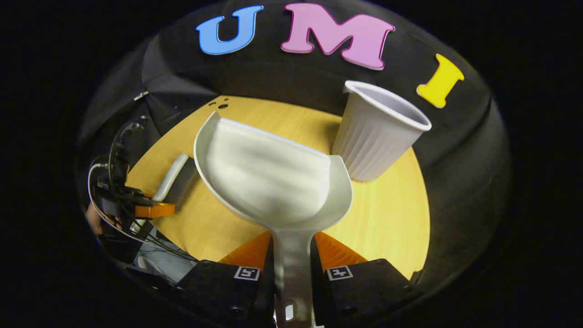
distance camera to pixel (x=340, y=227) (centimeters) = 30.9
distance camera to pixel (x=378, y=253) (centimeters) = 25.7
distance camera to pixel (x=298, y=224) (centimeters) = 14.0
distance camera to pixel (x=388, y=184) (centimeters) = 40.4
